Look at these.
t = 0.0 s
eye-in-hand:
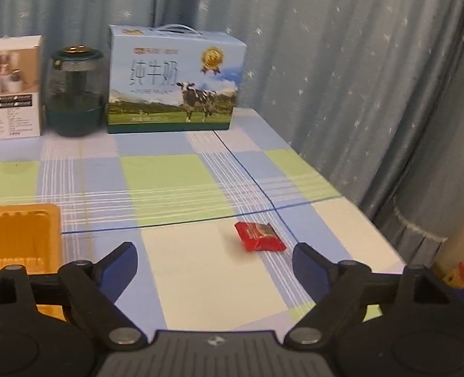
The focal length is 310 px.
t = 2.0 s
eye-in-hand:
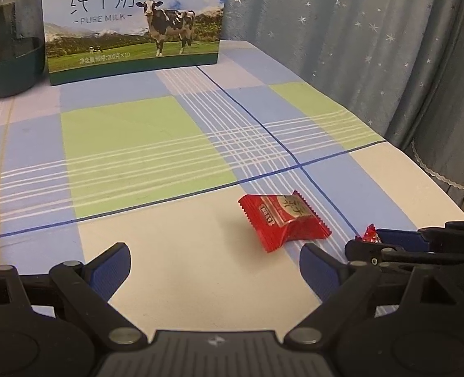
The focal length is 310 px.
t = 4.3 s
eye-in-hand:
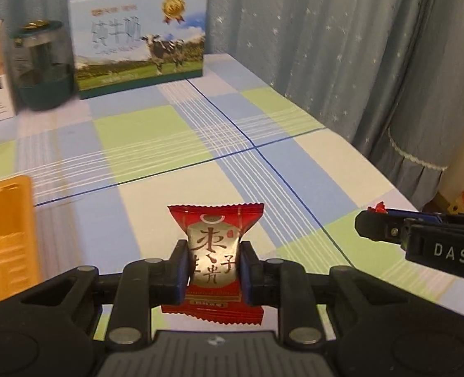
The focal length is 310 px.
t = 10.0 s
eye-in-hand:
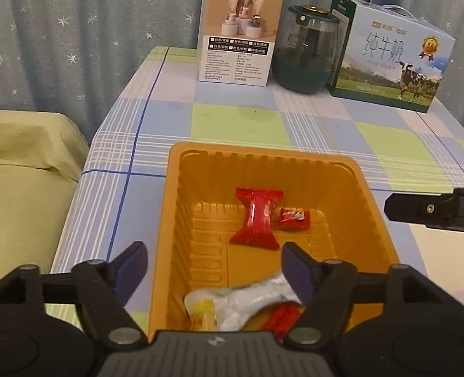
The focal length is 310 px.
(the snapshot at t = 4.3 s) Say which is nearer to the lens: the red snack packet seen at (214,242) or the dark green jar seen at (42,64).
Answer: red snack packet
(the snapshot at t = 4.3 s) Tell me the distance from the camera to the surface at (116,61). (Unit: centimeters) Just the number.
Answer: 53.5
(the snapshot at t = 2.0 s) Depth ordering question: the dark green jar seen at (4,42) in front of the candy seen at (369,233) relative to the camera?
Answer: no
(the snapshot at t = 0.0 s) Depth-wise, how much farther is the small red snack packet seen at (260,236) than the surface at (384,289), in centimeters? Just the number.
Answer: 31.8
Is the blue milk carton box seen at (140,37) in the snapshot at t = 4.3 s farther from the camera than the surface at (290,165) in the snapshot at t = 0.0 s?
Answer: no
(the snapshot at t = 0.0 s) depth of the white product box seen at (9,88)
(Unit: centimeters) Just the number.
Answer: 43.4
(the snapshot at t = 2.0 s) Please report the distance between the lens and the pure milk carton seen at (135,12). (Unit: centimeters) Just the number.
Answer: 36.9
